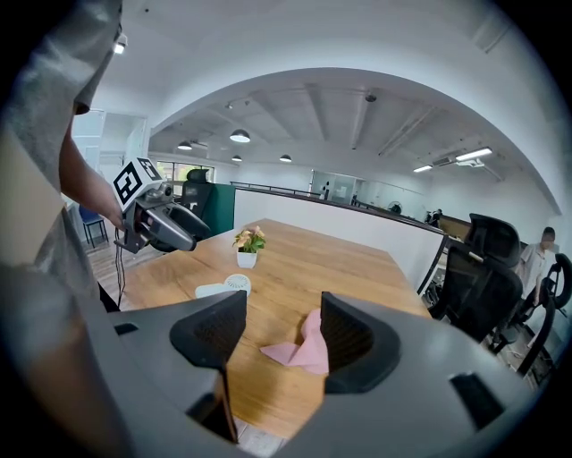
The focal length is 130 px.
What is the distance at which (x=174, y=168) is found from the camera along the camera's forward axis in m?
4.083

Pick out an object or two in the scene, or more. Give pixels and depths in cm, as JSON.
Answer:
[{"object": "cloth", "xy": [302, 349], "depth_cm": 18.6}]

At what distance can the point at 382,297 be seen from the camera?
0.400m

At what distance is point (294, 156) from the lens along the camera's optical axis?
578.1cm

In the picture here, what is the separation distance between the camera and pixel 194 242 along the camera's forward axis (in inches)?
7.27

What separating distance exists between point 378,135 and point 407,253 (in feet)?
16.033

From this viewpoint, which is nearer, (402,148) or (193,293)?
(193,293)

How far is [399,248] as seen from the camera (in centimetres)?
82.6

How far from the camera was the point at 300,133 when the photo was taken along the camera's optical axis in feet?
15.868

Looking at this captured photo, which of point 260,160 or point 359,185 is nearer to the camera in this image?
point 359,185

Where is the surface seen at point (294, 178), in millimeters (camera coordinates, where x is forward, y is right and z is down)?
(6033, 373, -2217)

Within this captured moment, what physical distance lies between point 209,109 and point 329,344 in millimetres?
4831

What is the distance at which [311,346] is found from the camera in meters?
0.188

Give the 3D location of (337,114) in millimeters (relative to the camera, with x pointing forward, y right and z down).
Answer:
(3281, 1559, -3408)

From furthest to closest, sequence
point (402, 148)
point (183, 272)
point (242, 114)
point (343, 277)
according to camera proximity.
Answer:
point (402, 148) → point (242, 114) → point (343, 277) → point (183, 272)

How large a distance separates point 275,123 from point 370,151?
13.513ft

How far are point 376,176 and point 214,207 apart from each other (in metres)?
6.289

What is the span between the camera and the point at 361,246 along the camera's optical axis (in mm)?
882
